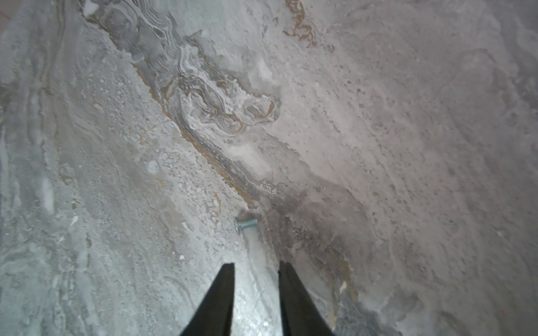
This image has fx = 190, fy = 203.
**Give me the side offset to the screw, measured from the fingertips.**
left: 1.2 cm

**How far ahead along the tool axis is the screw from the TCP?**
3.9 cm

